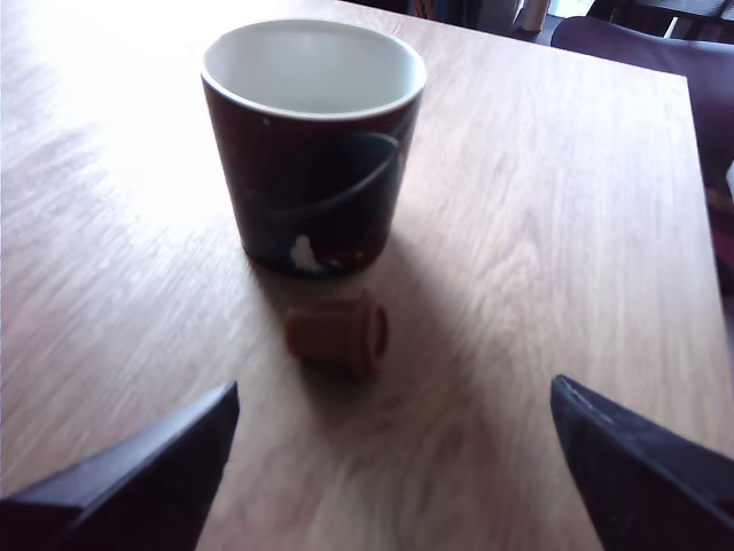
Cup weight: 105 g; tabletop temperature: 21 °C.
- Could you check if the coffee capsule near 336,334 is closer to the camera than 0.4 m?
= Yes
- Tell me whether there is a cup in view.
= Yes, there is.
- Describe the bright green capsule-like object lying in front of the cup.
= The capsule-like object in front of the cup is brown, not bright green, and it lies on its side.
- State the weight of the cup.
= 105 g
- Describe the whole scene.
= A dark cup with a white interior stands on a light wood-grain tabletop, with a small brown capsule-like object lying on its side in front of it. Two dark gripper fingers reach in from the lower corners. Bright light washes out the upper left, and a dark purplish seat-like shape is visible at the right edge.
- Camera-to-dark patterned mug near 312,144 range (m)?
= 0.169
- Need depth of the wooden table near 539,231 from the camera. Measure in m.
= 0.260
